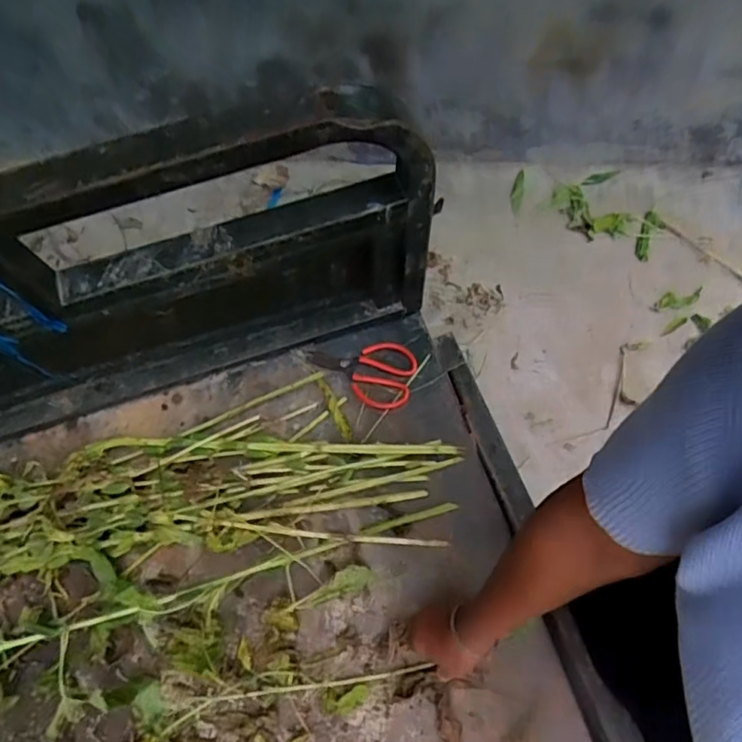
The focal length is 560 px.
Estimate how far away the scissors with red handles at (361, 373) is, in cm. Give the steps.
Opposite edges: (312, 364), (412, 352)
Actual size ≈ 14.6 cm
Apparent size = √((412 − 312)² + (364 − 352)²) = 101 px
Depth = focal length × actual size ÷ apparent size = 560 × 14.6 ÷ 101 = 81.0 cm
